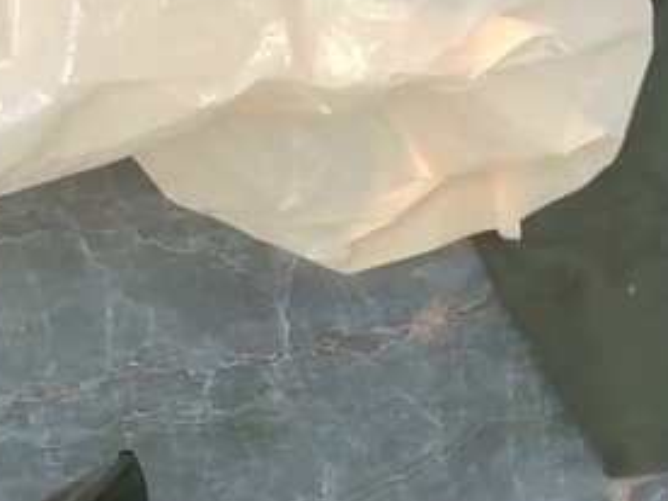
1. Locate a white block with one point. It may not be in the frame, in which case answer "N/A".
N/A
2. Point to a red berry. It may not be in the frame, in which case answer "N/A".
N/A
